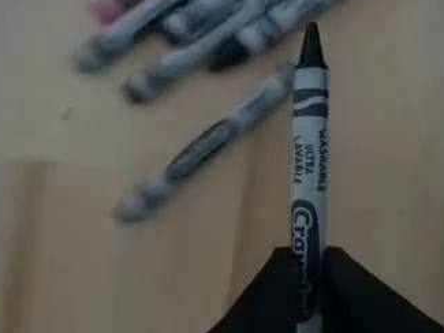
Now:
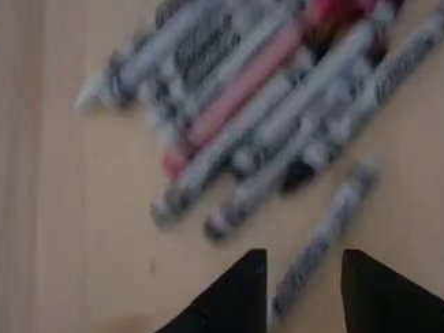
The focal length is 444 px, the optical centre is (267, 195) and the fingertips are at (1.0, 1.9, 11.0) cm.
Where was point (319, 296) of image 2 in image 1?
[223, 176]
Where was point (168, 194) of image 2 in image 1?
[94, 41]
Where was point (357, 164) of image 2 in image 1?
[293, 57]
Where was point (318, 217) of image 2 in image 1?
[238, 101]
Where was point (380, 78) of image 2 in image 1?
out of view
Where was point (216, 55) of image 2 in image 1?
out of view
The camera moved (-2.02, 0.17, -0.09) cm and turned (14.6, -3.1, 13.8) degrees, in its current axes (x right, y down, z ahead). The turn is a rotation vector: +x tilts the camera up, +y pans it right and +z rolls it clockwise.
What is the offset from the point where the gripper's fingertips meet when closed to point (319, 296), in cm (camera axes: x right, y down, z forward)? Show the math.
Match in image 1: (223, 176)
Lens distortion: small
Without the rotation = (223, 176) rotated by (-14.6, 3.1, -13.8) degrees = (257, 298)
Parallax in x = 257 − 319 = -62 px
Pixels from centre = 257 − 267 = -10 px
Depth = (focal length × move right − pixels from centre × move ahead) ÷ parallax = (444 × (-2.02) − (-10) × (-0.09)) ÷ (-62) = (-896.88 − 0.9) ÷ (-62) = -897.78 ÷ (-62) = 14.5 cm
Right of the camera = (x − centre x) × depth ÷ focal length = (319 − 267) × 14.5 ÷ 444 = 1.7 cm
Down from the camera = (y − centre y) × depth ÷ focal length = (296 − 195) × 14.5 ÷ 444 = 3.3 cm
From the fingertips = (right, down, depth) − fingertips = (1.7, 3.3, 14.5) − (1.0, 1.9, 11.0) = (0.7, 1.4, 3.5) cm
Would the fingertips close on that exact spot? no
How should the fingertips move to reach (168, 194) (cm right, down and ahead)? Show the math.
Match in image 1: (94, 41)
Lens distortion: small
Without the rotation = (94, 41) rotated by (-14.6, 3.1, -13.8) degrees = (111, 200)
Parallax in x = 111 − 168 = -57 px
Pixels from centre = 111 − 267 = -156 px
Depth = (focal length × move right − pixels from centre × move ahead) ÷ parallax = (444 × (-2.02) − (-156) × (-0.09)) ÷ (-57) = (-896.88 − 14.04) ÷ (-57) = -910.92 ÷ (-57) = 16.0 cm
Right of the camera = (x − centre x) × depth ÷ focal length = (168 − 267) × 16.0 ÷ 444 = -3.6 cm
Down from the camera = (y − centre y) × depth ÷ focal length = (194 − 195) × 16.0 ÷ 444 = 0.0 cm
From the fingertips = (right, down, depth) − fingertips = (-3.6, 0.0, 16.0) − (1.0, 1.9, 11.0) = (-4.6, -1.9, 5.0) cm
Would the fingertips close on that exact spot? no
